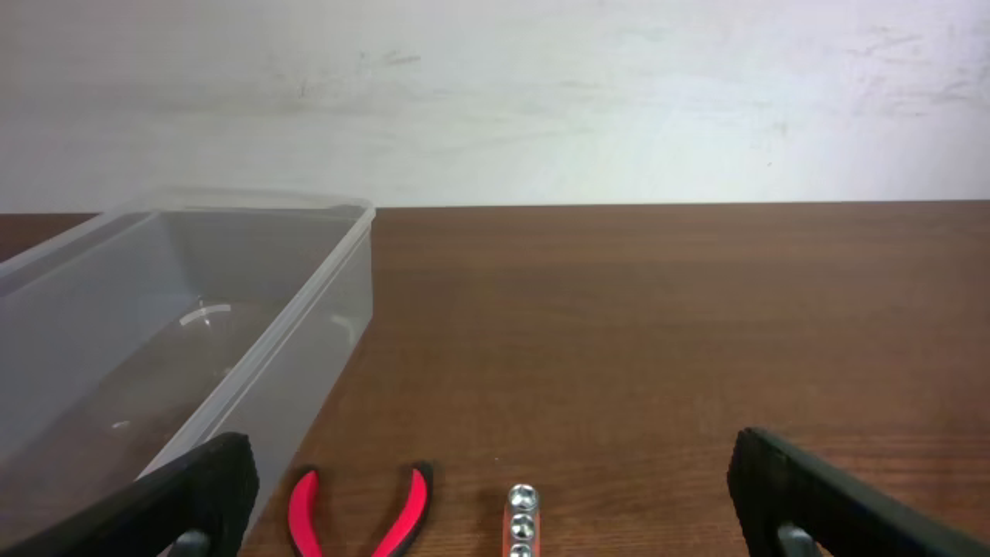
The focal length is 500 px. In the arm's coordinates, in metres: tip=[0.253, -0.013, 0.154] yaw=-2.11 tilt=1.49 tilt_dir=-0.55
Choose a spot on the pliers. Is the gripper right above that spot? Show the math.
Pliers: pixel (412, 508)
Spot straight below the gripper: below the picture
Offset right in the picture ≈ -0.039 m
Offset up in the picture ≈ 0.099 m
Picture right, in the arm's axes = (cos(yaw), sin(yaw)) = (cos(-2.11), sin(-2.11)) = (-0.513, -0.858)
Picture up, in the arm's axes = (-sin(yaw), cos(yaw)) = (0.858, -0.513)
Move = offset right × picture right + offset up × picture up = -0.039 × (-0.513, -0.858) + 0.099 × (0.858, -0.513) = (0.105, -0.017) m
Goal = tip + move = (0.253, -0.013) + (0.105, -0.017) = (0.358, -0.030) m
Distance to move = √(0.105² + (-0.017)²) = 0.106 m
Lined up (within 0.02 m)? 0.106 ≥ 0.02, so no
